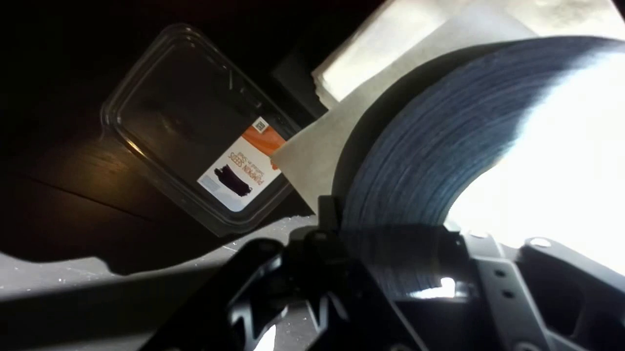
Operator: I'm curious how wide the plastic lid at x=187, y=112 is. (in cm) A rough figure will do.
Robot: 18 centimeters
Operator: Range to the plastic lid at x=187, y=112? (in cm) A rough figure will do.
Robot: 32 centimeters
